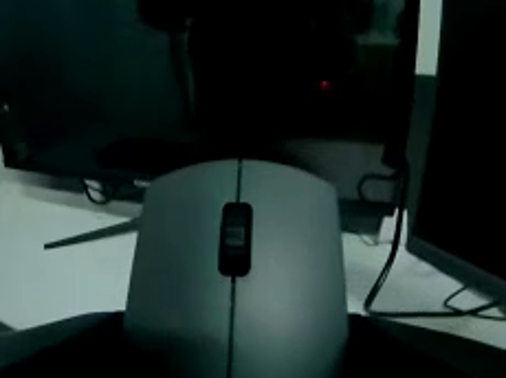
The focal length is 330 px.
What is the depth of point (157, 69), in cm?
36.4
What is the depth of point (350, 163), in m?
0.337
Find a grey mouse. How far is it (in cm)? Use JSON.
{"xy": [234, 308], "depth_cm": 7.3}
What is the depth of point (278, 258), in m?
0.079
